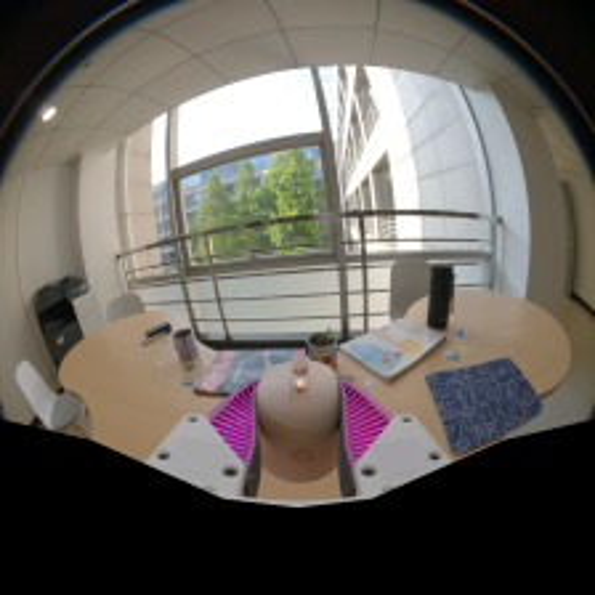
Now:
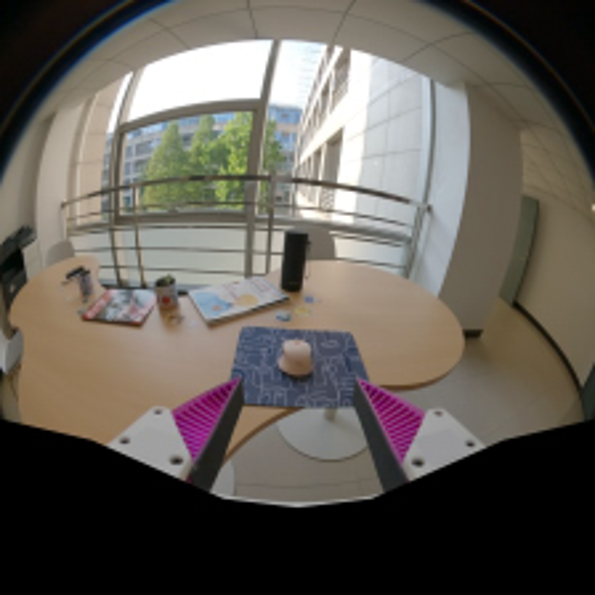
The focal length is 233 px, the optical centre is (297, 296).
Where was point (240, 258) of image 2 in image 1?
[335, 301]
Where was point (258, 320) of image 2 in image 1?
[433, 364]
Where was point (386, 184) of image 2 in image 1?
[452, 202]
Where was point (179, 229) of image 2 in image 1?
[264, 277]
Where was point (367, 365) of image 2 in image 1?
[530, 381]
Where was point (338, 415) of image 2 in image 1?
hidden
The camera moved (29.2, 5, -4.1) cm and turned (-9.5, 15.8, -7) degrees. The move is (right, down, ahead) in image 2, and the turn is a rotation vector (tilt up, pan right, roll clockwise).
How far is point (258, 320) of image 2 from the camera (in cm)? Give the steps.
Same point in image 1: (433, 364)
Lens distortion: too large to triangulate
Estimated depth ~ 65.8 cm
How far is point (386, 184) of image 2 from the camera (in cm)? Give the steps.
Same point in image 1: (452, 202)
Lens distortion: too large to triangulate
Estimated depth ~ 240.5 cm
